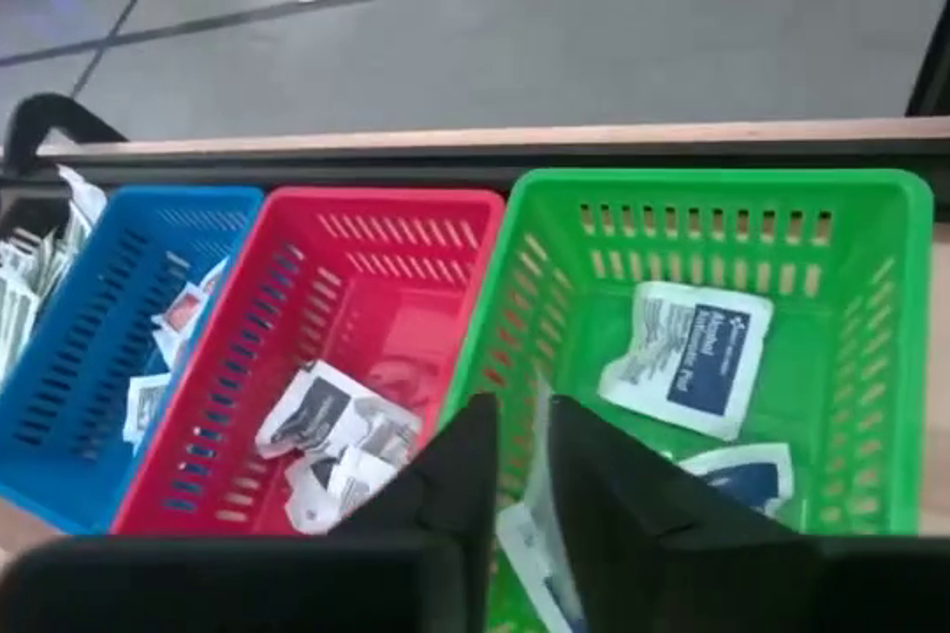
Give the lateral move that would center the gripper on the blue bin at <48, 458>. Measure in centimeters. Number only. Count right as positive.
-21.6

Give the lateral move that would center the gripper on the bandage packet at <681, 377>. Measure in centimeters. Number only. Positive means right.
6.2

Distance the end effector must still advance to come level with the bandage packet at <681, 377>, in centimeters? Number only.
8.0

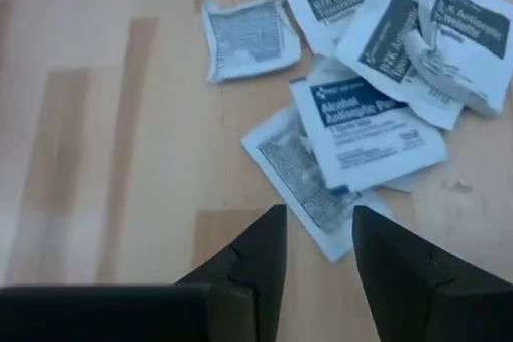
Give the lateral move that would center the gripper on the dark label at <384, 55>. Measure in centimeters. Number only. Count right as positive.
2.7

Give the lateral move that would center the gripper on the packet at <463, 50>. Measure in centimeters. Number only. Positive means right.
5.8

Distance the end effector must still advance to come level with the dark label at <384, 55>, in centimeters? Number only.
4.2

